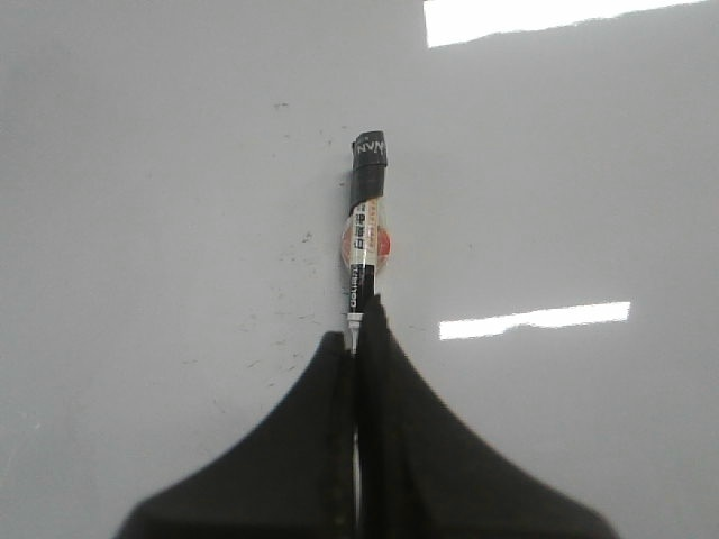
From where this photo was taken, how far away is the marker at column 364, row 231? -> Roughly 12.6 inches from the viewpoint.
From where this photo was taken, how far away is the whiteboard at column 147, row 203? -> Roughly 14.2 inches from the viewpoint.
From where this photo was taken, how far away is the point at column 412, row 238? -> Roughly 13.5 inches from the viewpoint.
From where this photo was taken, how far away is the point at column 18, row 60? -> Roughly 15.3 inches from the viewpoint.
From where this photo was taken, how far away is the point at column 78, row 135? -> Roughly 14.7 inches from the viewpoint.
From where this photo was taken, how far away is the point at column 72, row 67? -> Roughly 15.1 inches from the viewpoint.
